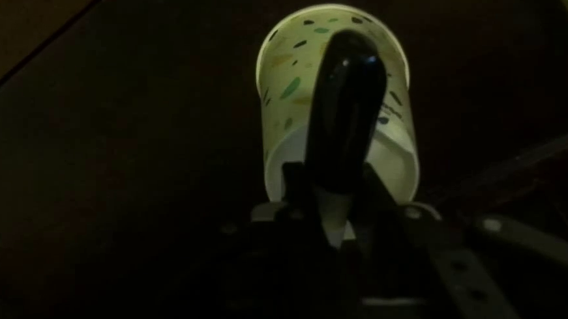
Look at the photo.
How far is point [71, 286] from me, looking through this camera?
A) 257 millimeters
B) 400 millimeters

B)

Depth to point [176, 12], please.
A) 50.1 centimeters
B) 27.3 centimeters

B)

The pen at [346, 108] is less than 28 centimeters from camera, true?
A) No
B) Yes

B)

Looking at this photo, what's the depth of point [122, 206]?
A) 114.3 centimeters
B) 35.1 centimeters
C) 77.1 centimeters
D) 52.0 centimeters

B)

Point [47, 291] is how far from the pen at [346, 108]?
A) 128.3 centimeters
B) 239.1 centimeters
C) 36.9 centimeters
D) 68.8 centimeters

C)

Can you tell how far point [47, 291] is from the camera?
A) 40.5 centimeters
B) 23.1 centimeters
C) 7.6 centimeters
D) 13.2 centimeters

A)

